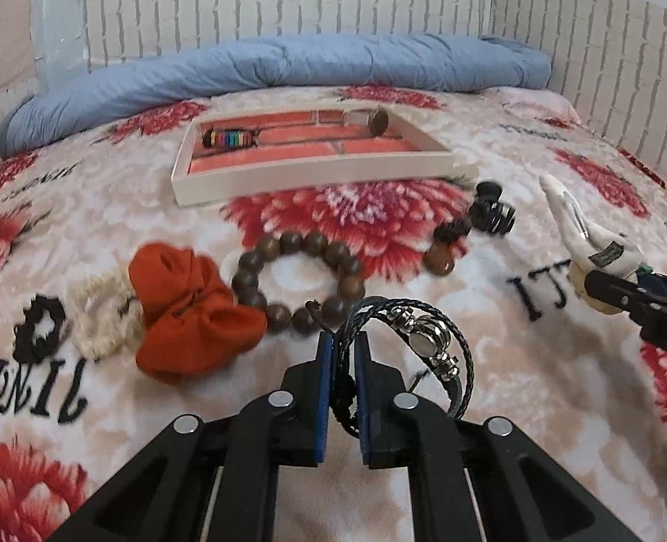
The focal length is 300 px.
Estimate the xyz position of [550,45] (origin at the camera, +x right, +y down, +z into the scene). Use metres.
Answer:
(0.876, -0.921, 0.737)

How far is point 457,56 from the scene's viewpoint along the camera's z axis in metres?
0.743

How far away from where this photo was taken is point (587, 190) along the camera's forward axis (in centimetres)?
38.3

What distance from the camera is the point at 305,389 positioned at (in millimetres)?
85

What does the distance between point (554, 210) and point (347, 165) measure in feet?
0.681

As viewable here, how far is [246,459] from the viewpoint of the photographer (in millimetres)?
55

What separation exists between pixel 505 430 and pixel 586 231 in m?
0.202

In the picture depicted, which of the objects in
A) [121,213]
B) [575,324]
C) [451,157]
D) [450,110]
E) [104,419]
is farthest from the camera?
[450,110]

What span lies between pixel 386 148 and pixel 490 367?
339mm

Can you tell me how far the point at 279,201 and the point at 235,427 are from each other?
252 mm

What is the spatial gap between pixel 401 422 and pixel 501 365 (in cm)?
13.5

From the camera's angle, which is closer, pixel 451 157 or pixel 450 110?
pixel 451 157

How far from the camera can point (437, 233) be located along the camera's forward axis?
0.847 feet

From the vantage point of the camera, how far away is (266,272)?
227 mm

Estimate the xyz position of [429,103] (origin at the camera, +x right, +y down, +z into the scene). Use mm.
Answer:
(239, -420, 655)

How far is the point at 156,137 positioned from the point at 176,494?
583 millimetres

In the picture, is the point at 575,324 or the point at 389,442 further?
the point at 575,324

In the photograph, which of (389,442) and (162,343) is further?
(162,343)

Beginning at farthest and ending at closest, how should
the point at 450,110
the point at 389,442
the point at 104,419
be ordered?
the point at 450,110, the point at 104,419, the point at 389,442

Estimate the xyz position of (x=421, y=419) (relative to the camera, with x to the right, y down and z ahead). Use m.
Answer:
(0.022, 0.038, 0.068)

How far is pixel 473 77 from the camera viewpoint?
77.0cm

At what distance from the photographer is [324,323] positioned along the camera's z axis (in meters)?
0.189

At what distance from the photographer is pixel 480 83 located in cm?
78.6
